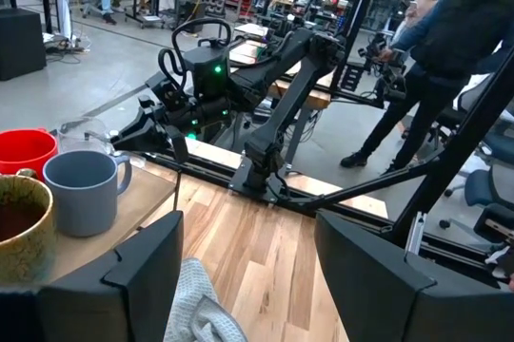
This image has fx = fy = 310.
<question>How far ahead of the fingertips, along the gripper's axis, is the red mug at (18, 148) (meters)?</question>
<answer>Looks like 0.307 m.</answer>
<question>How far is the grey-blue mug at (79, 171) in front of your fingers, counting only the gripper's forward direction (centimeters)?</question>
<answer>The grey-blue mug at (79, 171): 29.5 cm.</answer>
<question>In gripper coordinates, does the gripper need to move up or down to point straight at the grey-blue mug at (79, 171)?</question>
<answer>It's down.</answer>
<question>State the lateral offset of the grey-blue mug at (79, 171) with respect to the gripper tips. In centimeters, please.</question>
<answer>My estimate is 21.1 cm to the left.</answer>
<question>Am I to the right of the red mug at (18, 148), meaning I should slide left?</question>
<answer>yes</answer>
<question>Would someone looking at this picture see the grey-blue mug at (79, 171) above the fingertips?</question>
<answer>Yes.</answer>
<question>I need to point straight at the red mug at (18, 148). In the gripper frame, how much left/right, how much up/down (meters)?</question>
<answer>Go 0.296 m to the left and 0.055 m down.</answer>
